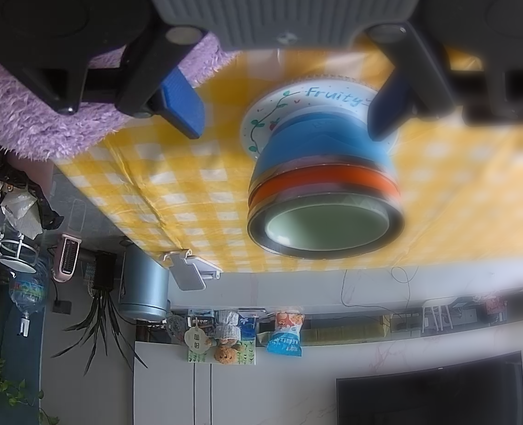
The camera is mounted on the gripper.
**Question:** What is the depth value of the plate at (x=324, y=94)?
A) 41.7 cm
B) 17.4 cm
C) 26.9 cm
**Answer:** C) 26.9 cm

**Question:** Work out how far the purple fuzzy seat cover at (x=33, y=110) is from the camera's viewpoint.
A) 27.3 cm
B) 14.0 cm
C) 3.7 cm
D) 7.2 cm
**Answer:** B) 14.0 cm

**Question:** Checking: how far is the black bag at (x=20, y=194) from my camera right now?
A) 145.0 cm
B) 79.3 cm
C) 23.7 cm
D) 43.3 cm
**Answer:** B) 79.3 cm

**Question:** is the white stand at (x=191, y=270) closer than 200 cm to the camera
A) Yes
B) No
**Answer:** A) Yes

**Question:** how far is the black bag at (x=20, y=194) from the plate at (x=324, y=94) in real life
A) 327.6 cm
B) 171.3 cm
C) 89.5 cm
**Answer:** C) 89.5 cm

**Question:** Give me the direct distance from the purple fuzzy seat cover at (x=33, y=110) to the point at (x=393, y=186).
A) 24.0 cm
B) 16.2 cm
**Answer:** A) 24.0 cm

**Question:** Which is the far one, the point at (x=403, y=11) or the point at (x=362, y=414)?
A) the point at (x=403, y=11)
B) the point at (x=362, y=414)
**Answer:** B) the point at (x=362, y=414)

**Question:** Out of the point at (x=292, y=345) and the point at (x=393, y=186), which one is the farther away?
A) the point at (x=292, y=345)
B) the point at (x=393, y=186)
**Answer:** A) the point at (x=292, y=345)

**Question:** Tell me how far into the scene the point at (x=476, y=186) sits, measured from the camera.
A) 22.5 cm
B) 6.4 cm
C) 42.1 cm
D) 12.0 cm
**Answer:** C) 42.1 cm

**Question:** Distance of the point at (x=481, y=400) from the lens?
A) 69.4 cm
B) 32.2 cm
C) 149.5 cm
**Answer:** C) 149.5 cm

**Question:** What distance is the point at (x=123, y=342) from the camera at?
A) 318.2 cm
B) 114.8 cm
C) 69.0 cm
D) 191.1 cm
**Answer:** D) 191.1 cm

